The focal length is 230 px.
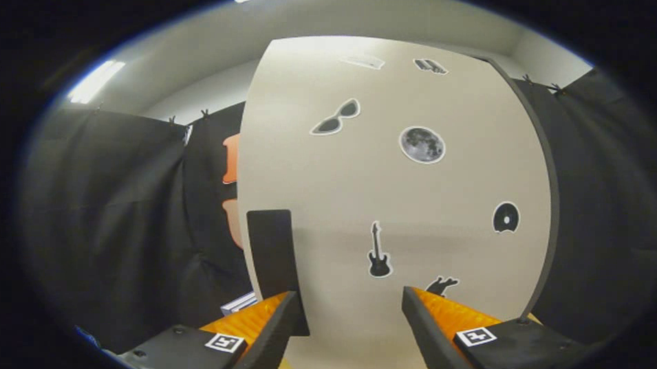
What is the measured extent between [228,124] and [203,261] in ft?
2.751

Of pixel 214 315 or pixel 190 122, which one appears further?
pixel 190 122

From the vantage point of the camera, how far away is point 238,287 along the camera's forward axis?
0.931 metres

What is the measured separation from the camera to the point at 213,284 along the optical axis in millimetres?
944

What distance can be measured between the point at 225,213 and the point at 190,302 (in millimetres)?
585

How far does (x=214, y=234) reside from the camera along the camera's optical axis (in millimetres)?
1004

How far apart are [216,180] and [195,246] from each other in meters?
0.411

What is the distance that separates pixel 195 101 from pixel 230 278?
1871 millimetres

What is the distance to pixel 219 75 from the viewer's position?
1.756 meters

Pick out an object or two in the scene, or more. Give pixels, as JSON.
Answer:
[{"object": "dark handle", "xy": [272, 264]}]

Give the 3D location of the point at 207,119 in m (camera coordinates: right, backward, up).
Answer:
(-0.731, -1.180, 0.475)

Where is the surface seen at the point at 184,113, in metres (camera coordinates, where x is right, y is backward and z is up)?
(-1.406, -1.784, 0.865)

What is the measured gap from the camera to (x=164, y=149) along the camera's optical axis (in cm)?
105.5

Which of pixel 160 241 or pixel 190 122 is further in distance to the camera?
pixel 190 122

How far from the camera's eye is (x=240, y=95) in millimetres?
1614

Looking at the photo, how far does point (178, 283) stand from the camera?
0.863 metres

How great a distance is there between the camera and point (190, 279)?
904mm
